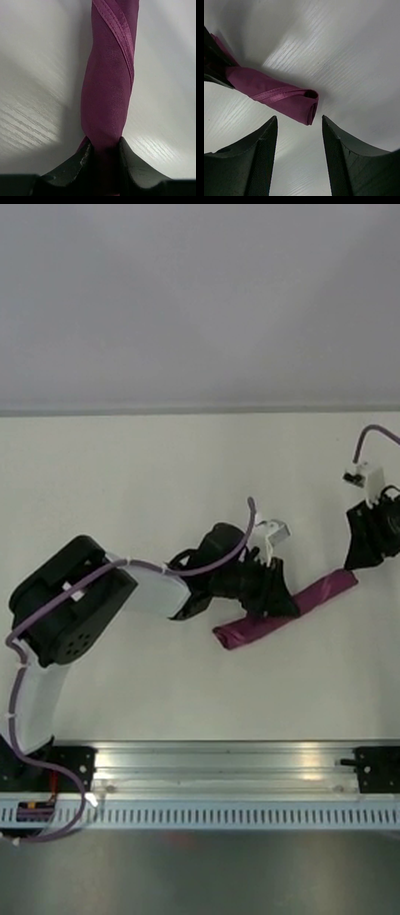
Along the approach vector, what's the offset from the TCP to the napkin near (108, 87)? (in inches) Tell me briefly.
Answer:
About 0.8 inches along the axis.
